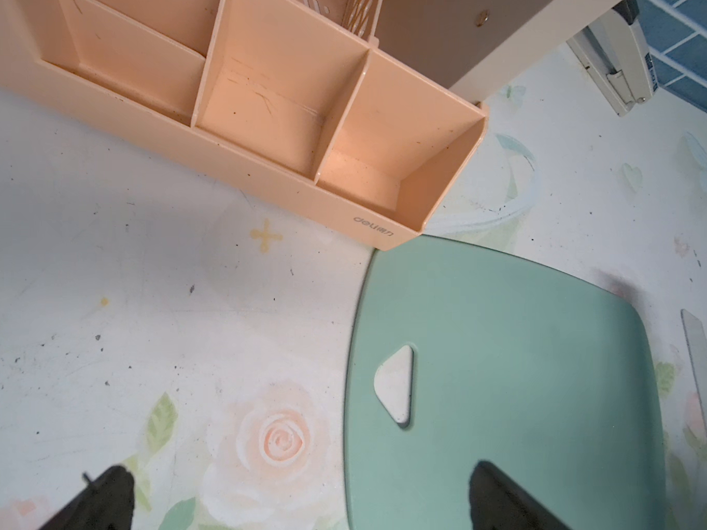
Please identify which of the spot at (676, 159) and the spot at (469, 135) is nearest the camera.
the spot at (469, 135)
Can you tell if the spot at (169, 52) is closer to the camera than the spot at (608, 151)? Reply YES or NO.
YES
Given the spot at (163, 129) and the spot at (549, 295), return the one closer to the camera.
the spot at (163, 129)
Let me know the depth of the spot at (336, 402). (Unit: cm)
25.4 cm
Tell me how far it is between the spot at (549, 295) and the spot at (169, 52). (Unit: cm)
37.4 cm
